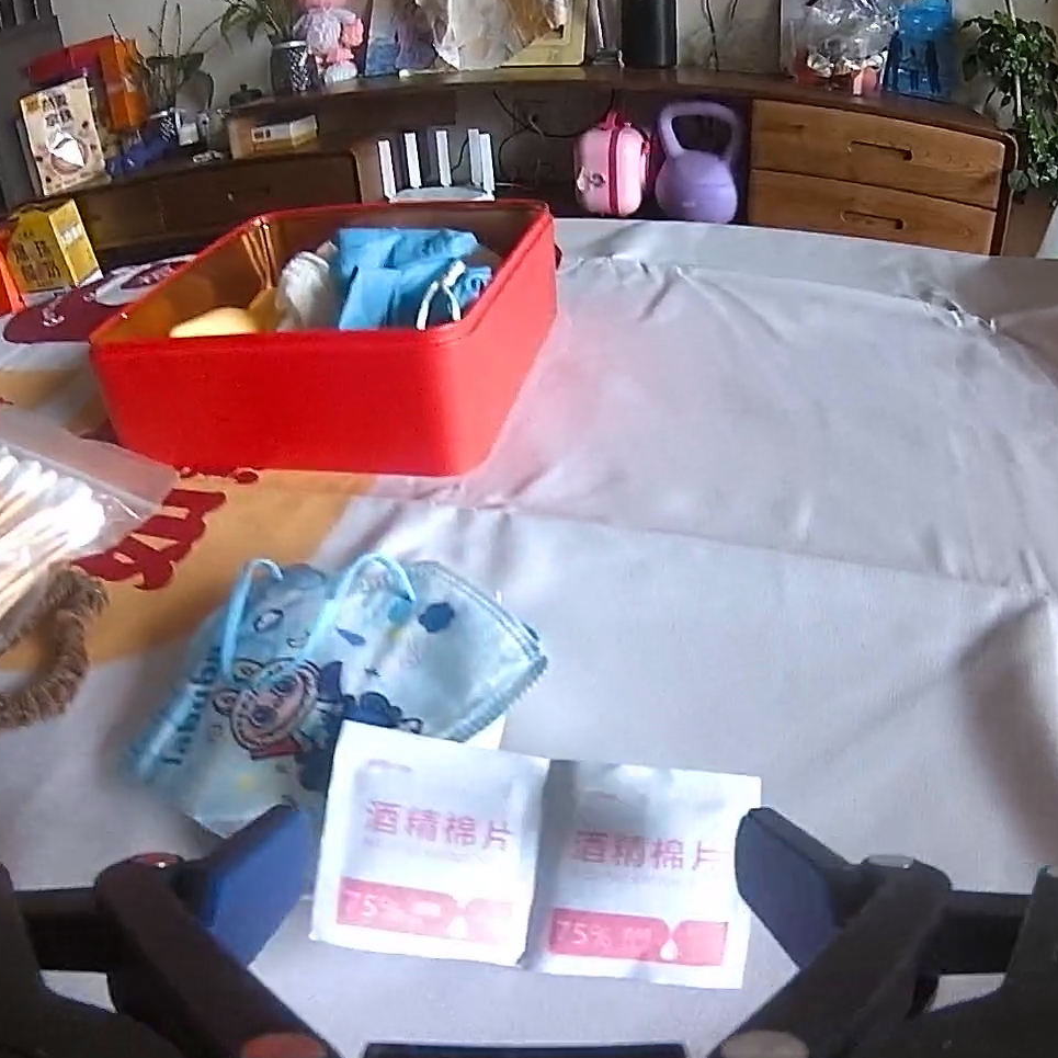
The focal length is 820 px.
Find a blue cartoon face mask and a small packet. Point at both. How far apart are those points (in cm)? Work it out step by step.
Blue cartoon face mask: pixel (304, 650), depth ≈ 20.4 cm
Small packet: pixel (432, 829), depth ≈ 15.9 cm
Difference in the image plane ≈ 5.1 cm
Depth difference = 20.4 - 15.9 = 4.5 cm
Total distance = √(difference in the image plane² + depth difference²) = √(5.1² + 4.5²) = 6.8 cm
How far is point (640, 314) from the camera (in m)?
0.41
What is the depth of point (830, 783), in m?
0.20
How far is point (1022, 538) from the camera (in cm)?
26.6
